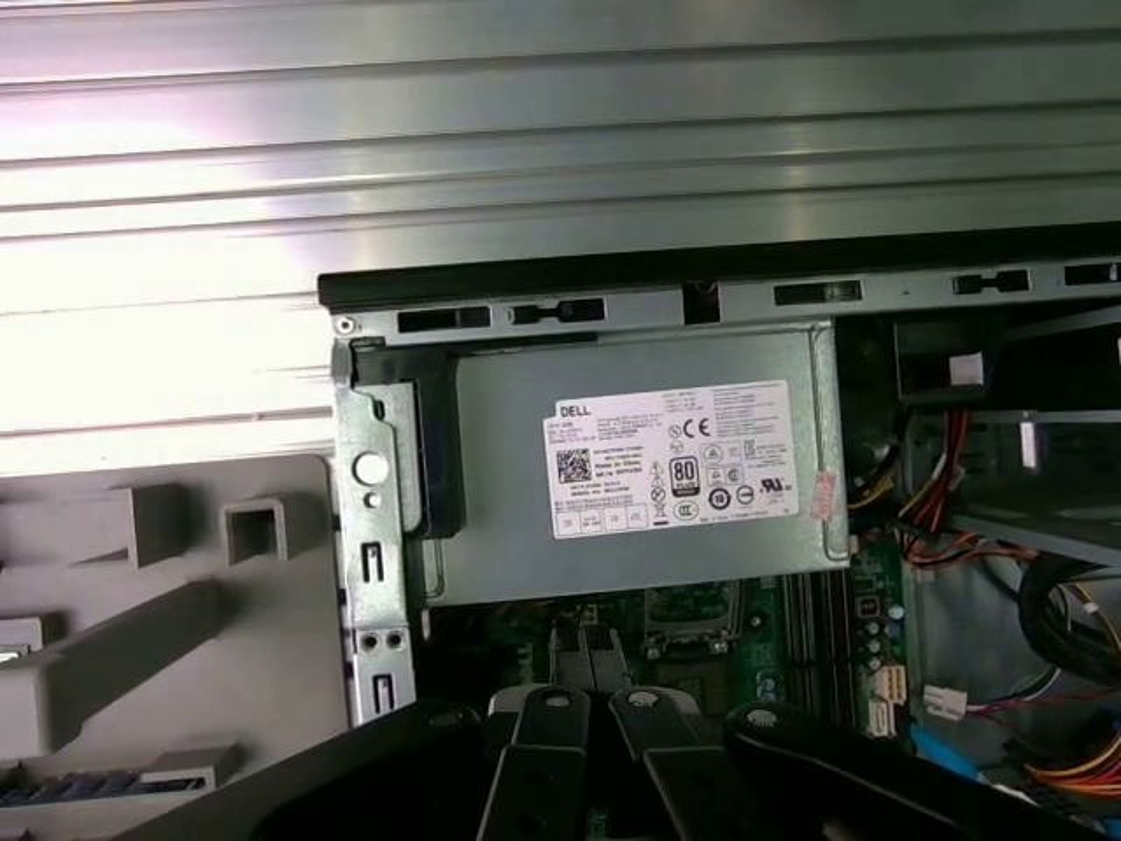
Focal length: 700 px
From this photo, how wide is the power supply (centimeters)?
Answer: 7.8 cm.
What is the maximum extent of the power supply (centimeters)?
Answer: 11.8 cm.
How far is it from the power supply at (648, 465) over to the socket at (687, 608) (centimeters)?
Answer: 17.0 cm.
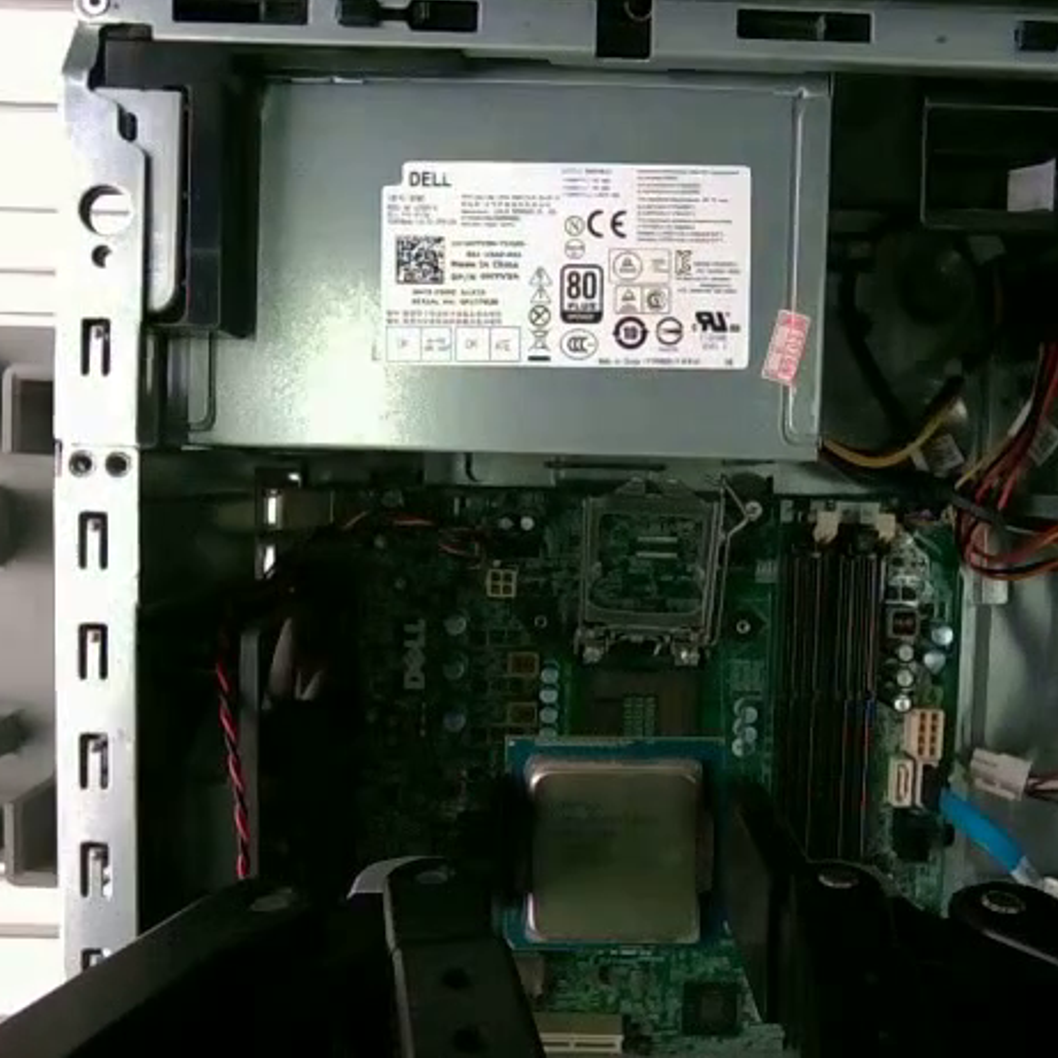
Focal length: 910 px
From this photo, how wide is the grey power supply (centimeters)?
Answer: 7.9 cm.
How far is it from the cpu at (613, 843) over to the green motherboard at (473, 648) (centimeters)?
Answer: 18.8 cm.
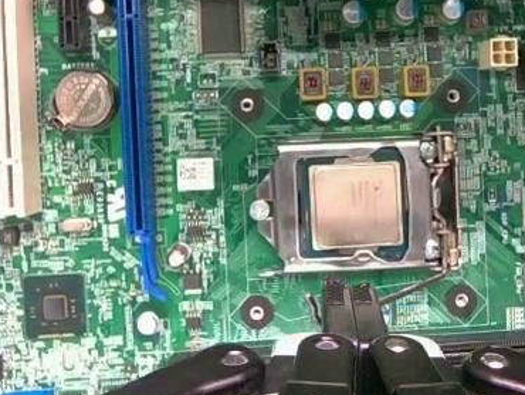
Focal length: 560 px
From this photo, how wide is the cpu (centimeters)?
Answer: 3.3 cm.
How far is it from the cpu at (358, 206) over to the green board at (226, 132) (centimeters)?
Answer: 5.4 cm.
